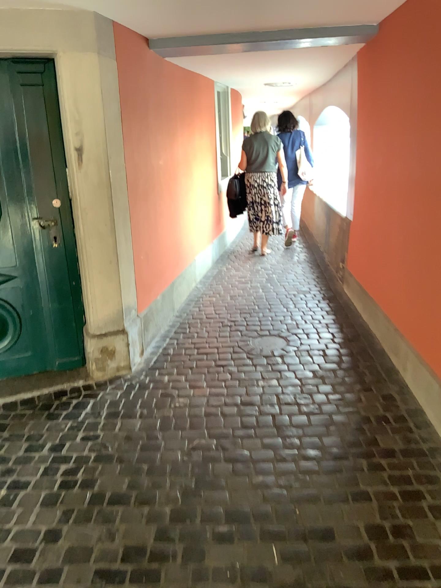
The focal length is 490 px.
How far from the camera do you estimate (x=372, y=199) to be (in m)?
3.56

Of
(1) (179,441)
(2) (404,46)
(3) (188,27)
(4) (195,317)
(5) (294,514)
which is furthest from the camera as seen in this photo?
(4) (195,317)

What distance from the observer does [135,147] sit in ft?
10.1

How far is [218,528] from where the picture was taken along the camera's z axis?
6.19ft

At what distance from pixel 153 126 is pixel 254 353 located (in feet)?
5.70

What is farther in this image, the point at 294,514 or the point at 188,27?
the point at 188,27

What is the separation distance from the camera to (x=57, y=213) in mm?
2883

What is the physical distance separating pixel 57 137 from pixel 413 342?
2.32 meters

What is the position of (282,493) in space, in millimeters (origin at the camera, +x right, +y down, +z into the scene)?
(264, 863, 2053)

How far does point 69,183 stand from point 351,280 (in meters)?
2.50

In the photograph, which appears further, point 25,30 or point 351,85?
point 351,85

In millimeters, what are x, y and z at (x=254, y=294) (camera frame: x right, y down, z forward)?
(325, 59, 4500)

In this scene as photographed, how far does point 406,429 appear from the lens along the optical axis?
95.7 inches

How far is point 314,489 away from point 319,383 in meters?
0.90

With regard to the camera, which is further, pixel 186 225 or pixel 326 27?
pixel 186 225

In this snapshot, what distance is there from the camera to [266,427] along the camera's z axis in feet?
8.23

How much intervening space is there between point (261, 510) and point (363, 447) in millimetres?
625

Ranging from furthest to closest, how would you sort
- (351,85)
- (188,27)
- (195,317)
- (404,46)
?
(351,85) > (195,317) > (188,27) > (404,46)

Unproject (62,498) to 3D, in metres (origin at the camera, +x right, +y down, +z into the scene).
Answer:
(-0.67, 0.90, 2.09)

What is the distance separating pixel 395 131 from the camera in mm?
2955

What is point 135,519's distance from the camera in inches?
76.9

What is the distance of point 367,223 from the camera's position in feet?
12.2

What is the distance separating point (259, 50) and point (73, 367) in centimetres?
253
